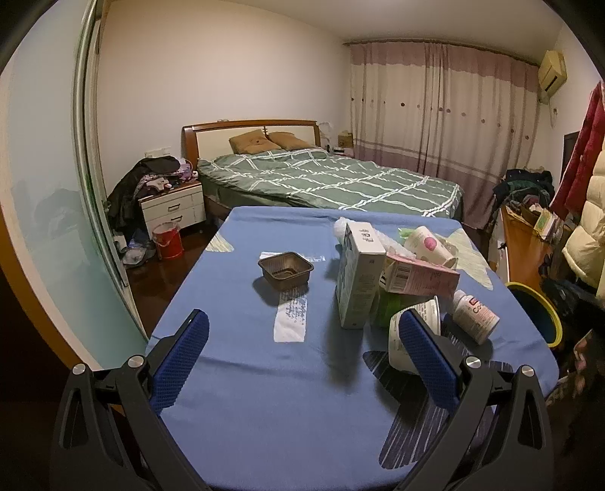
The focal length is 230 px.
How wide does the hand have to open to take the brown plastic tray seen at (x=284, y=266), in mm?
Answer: 77 mm
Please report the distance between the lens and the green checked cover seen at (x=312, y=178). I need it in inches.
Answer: 66.5 in
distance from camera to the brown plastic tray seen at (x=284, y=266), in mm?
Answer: 396 mm
